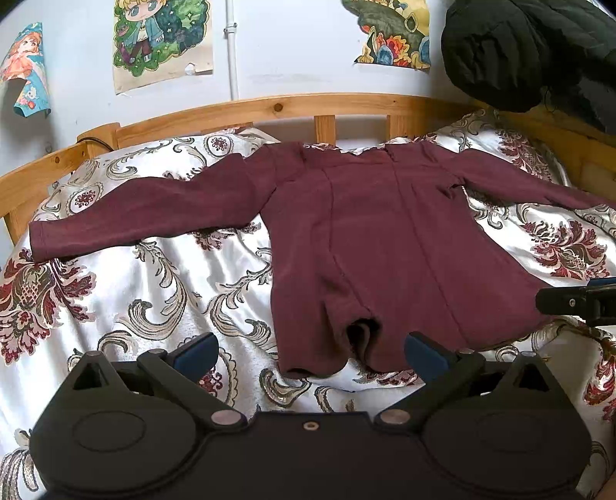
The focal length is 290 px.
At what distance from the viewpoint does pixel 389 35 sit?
1.869 feet

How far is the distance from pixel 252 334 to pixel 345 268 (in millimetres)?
129

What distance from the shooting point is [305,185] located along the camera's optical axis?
50.1 centimetres

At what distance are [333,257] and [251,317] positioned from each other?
0.12 meters

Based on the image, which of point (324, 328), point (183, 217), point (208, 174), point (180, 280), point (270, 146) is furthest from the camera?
point (270, 146)

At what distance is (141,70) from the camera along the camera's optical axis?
490 millimetres

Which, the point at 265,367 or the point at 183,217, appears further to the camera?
the point at 183,217

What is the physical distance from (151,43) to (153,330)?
2.241ft

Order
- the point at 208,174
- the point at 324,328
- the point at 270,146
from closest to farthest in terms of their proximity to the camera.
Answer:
the point at 324,328, the point at 208,174, the point at 270,146

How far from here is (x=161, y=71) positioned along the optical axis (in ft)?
1.68

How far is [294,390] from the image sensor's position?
0.20 metres

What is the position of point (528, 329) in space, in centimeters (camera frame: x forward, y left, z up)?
(23.0, -22.3, -6.5)

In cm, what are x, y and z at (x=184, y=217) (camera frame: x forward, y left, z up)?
(34.9, 16.6, 6.2)

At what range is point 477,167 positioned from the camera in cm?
48.2

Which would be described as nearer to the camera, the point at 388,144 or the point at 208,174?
the point at 208,174

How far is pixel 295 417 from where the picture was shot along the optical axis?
6.1cm

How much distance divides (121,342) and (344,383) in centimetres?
19.3

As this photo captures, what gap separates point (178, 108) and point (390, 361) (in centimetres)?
69.7

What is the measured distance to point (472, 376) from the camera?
0.248ft

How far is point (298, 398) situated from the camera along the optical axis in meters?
0.20

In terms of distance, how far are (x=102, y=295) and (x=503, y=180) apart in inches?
25.26

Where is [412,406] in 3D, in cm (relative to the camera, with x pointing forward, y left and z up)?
(6.3, -2.5, -3.6)

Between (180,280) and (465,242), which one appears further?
(465,242)
